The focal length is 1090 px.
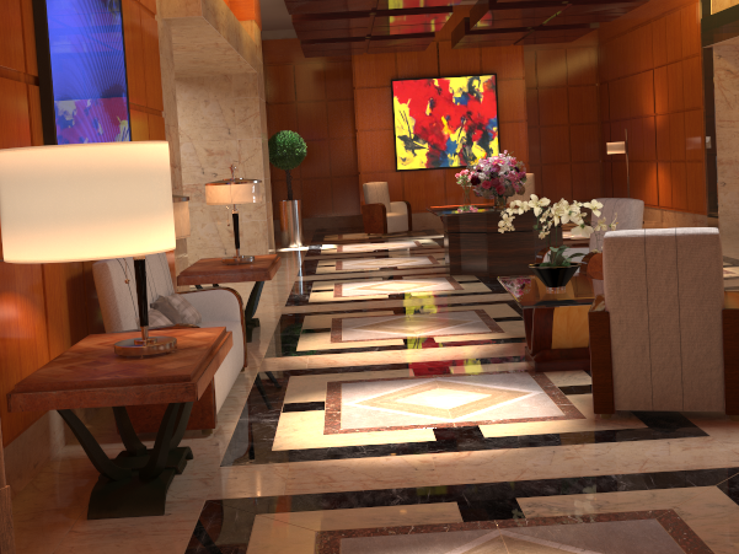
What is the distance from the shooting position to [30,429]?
5.07 m

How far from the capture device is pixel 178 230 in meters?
4.54

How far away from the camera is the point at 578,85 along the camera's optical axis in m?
22.7

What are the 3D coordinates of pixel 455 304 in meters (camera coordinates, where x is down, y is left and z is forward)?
(0.25, -0.80, 10.15)

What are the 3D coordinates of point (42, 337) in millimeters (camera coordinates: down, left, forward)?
(286, 1557, 5182)

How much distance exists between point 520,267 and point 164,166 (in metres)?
10.4

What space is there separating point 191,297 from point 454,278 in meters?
5.46

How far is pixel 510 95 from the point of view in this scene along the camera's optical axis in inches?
806

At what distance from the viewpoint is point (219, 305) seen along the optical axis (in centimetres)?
725

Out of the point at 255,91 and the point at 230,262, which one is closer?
the point at 230,262

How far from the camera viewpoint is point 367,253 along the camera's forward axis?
16152mm

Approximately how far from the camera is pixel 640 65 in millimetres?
19501

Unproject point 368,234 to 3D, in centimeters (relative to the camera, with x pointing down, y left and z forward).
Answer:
(-79, 2, 1989)

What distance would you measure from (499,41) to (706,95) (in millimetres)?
3898

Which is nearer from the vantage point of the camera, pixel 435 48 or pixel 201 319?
pixel 201 319

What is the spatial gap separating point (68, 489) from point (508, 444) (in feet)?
6.66

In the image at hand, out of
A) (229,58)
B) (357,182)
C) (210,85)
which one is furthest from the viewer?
(357,182)

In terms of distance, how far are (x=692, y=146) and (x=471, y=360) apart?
10789 mm

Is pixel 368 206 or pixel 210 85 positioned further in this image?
pixel 368 206

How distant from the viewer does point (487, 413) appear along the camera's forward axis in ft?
19.1

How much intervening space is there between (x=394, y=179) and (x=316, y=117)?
116 inches

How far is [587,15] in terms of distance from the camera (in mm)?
15682

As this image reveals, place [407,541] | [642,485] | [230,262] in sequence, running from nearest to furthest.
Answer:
[407,541], [642,485], [230,262]
